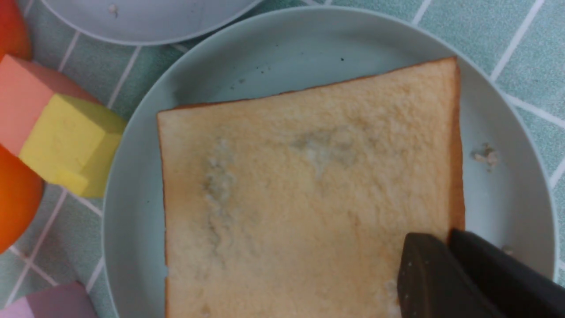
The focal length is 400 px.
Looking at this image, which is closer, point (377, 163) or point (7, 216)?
point (377, 163)

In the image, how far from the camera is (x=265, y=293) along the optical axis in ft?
0.416

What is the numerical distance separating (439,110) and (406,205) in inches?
1.16

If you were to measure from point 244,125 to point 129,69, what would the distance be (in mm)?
121

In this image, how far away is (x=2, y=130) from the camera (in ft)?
0.634

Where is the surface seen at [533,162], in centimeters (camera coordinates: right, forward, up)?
(9.2, 14.8, 0.1)

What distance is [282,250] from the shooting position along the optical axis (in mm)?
126

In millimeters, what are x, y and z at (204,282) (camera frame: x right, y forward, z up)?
(-27, 132, -39)

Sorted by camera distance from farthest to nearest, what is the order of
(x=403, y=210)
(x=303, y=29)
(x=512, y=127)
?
(x=303, y=29) → (x=512, y=127) → (x=403, y=210)

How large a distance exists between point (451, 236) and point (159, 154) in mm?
145

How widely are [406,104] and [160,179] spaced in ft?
0.436

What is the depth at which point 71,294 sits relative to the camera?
0.205 meters

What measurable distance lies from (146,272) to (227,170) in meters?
0.094

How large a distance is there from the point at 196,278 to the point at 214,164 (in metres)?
0.038

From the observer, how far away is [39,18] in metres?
0.242

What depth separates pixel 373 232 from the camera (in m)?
0.119

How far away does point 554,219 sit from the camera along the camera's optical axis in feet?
0.464

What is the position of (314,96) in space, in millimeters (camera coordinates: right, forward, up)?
(9, 128, 22)

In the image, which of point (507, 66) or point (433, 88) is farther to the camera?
point (507, 66)

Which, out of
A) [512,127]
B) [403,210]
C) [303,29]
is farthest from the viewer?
[303,29]

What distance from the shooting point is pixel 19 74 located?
0.639ft

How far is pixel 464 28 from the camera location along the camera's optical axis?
0.178 m
